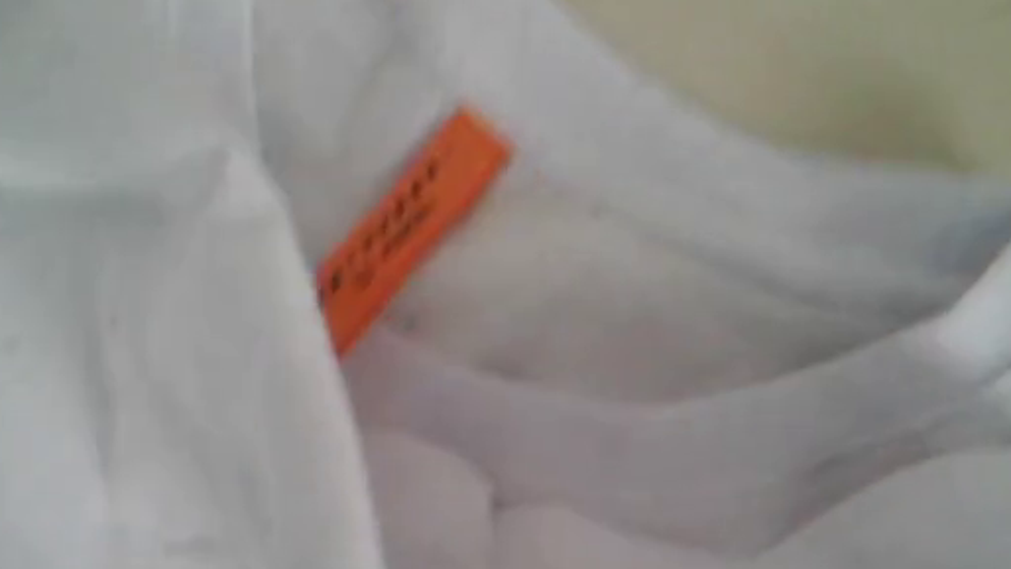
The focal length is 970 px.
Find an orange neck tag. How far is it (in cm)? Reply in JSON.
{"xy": [414, 223], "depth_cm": 19.1}
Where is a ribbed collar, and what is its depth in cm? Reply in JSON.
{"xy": [978, 347], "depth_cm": 17.0}
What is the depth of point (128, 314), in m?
0.209
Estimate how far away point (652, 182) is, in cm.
18.6
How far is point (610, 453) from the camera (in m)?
0.189
